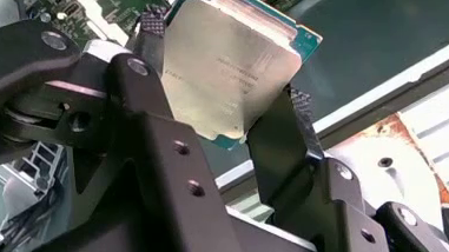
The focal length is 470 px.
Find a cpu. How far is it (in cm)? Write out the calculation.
Position in the image: (236, 64)
Edge pixels: (165, 27), (278, 96)
Span in pixels = √((278 − 165)² + (96 − 27)²) = 132 px
Real span ≈ 4.0 cm
Depth = focal length × real span / span in pixels = 470 × 4.0 / 132 = 14.2 cm
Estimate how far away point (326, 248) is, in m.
0.092
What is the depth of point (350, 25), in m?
0.294
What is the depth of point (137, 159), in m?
0.086
